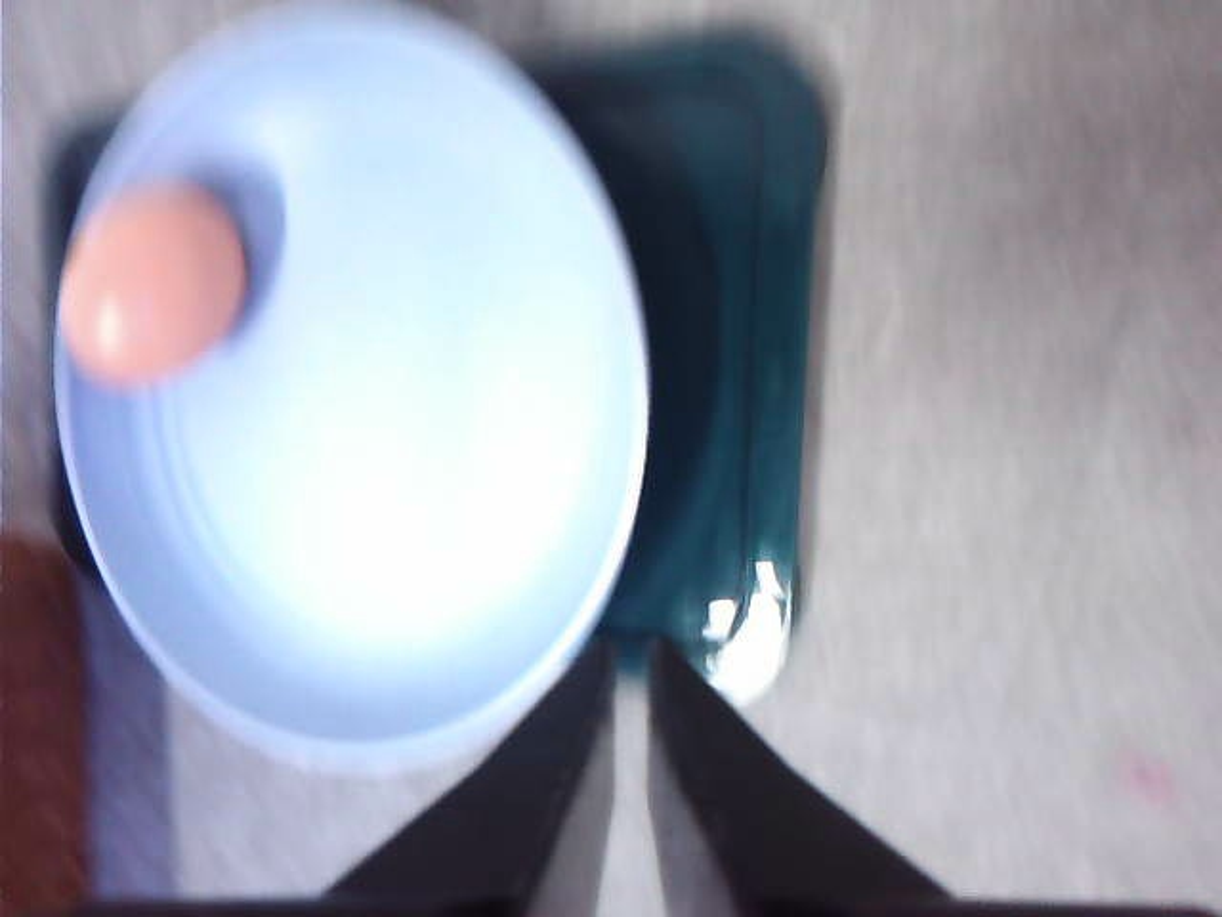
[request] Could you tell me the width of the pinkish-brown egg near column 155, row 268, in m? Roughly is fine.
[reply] 0.05 meters
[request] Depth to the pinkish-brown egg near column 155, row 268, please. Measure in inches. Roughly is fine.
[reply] 9 inches
